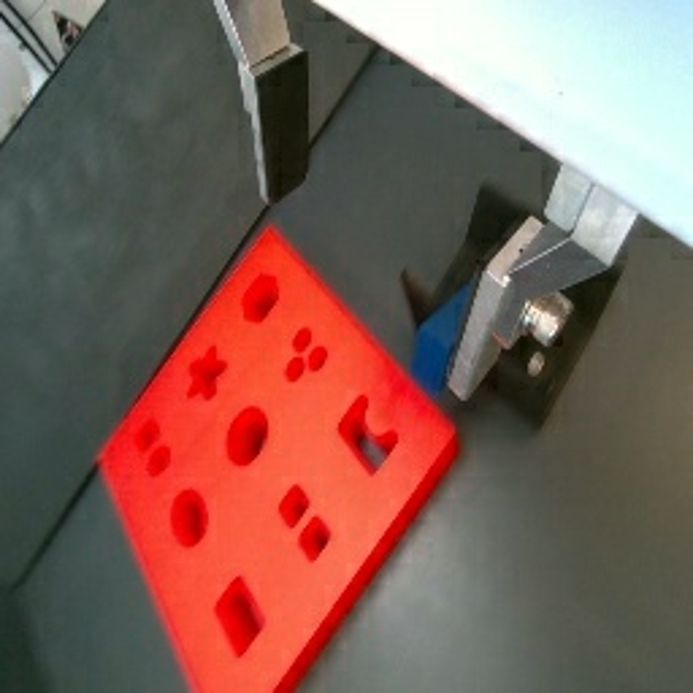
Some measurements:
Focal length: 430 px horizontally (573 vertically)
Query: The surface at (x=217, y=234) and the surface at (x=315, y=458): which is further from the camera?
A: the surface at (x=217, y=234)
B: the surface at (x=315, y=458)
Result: A
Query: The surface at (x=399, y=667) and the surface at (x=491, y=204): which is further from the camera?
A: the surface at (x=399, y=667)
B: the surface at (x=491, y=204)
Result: B
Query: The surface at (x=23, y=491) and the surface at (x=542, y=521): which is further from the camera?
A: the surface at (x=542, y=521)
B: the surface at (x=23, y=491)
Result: B
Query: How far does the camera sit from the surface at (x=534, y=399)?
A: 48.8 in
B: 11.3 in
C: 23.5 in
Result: B
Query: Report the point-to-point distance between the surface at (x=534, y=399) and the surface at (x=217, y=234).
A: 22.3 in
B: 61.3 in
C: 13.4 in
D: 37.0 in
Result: C
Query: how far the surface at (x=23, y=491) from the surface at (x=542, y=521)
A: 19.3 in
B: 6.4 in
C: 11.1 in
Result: A
